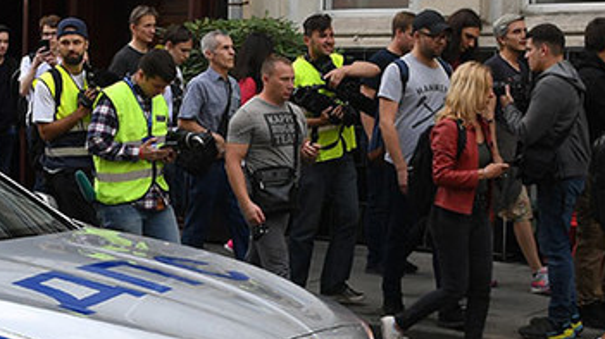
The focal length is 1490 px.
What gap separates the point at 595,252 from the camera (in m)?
9.57

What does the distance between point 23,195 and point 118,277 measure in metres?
1.22

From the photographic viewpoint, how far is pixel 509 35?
10024mm

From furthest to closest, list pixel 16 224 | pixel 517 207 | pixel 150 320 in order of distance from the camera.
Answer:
pixel 517 207, pixel 16 224, pixel 150 320

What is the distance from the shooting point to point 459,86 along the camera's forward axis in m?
8.00

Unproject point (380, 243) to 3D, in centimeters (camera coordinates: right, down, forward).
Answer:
(59, 57, 1133)

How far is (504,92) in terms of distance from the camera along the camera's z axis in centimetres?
925

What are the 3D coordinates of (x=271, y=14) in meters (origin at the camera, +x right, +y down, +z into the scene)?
(-0.30, -1.51, 14.57)

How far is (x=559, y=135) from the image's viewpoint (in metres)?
8.96

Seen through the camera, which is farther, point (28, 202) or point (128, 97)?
point (128, 97)

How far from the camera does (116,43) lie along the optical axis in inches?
653

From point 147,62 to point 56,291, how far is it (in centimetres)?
403

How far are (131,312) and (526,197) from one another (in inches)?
255

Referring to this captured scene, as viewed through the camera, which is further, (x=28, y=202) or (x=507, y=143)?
(x=507, y=143)

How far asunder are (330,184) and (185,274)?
490cm

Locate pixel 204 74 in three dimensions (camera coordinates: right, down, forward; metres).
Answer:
(-0.65, -0.62, 9.86)

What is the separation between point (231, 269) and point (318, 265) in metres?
6.69

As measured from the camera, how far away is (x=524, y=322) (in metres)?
9.51

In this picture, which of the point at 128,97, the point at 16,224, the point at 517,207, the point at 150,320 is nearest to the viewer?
the point at 150,320

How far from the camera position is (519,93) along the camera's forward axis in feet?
32.8

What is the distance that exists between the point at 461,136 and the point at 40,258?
11.1 feet

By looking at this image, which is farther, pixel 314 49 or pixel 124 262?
pixel 314 49

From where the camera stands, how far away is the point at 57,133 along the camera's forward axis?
30.2ft
